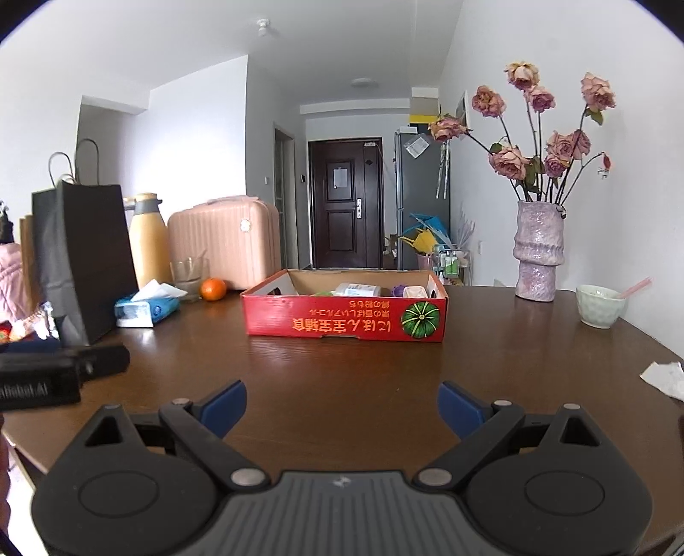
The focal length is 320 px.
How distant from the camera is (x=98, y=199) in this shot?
51.6cm

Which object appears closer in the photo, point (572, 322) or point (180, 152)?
point (572, 322)

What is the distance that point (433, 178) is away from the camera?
9.780 feet

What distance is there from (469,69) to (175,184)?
9.834 ft

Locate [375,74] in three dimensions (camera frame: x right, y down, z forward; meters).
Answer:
(0.382, -2.835, 3.062)

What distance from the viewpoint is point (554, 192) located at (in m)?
0.78

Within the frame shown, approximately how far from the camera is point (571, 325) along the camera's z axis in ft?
1.69

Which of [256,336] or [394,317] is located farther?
[256,336]

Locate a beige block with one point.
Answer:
(416, 292)

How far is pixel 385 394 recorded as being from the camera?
1.147 feet

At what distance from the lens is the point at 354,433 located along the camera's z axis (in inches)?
11.25

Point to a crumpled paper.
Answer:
(665, 379)

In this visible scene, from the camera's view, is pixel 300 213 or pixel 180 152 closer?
pixel 180 152

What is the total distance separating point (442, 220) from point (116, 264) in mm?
3066

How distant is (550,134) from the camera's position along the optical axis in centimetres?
82.5

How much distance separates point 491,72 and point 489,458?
197.3 cm

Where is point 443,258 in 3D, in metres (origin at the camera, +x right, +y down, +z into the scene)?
(0.691, -0.356, 2.129)

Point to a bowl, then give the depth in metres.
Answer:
(599, 306), 0.469 metres

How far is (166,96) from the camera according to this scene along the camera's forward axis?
2.61m

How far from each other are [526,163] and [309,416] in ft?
1.91
